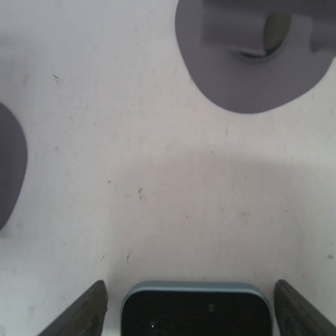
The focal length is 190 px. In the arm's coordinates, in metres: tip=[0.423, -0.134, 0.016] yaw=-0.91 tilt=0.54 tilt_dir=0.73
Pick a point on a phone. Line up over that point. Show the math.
Phone: pixel (196, 314)
Going straight down, the gripper lands at: (183, 291)
Offset right in the picture ≈ 0.006 m
Offset up in the picture ≈ -0.010 m
Picture right, in the arm's axes = (cos(yaw), sin(yaw)) = (cos(-0.91), sin(-0.91)) = (0.614, -0.790)
Picture up, in the arm's axes = (-sin(yaw), cos(yaw)) = (0.790, 0.614)
Move = offset right × picture right + offset up × picture up = 0.006 × (0.614, -0.790) + (-0.010) × (0.790, 0.614) = (-0.004, -0.011) m
Target = tip + move = (0.423, -0.134) + (-0.004, -0.011) = (0.419, -0.145) m
Distance to move = √((-0.004)² + (-0.011)²) = 0.012 m
Lined up before the move (within 0.02 m)? 0.012 < 0.02, so yes
